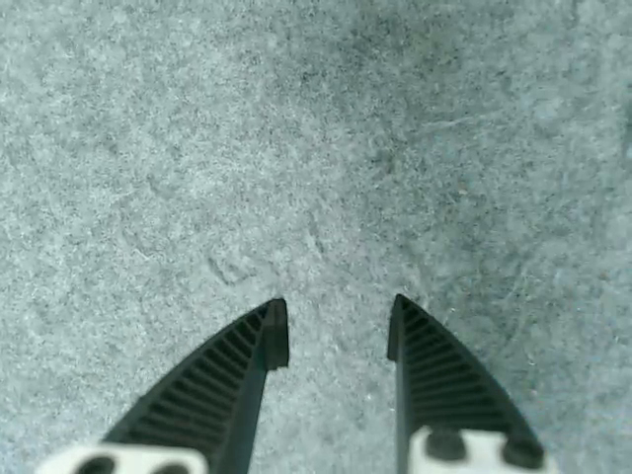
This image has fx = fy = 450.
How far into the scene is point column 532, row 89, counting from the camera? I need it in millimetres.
200 millimeters

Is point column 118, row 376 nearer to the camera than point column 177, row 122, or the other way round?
point column 177, row 122

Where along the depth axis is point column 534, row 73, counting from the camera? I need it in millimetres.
199 millimeters

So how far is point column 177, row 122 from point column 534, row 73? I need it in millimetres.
161 millimeters

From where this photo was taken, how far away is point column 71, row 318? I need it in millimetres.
233 millimeters

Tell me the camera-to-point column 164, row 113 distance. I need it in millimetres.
207 millimeters

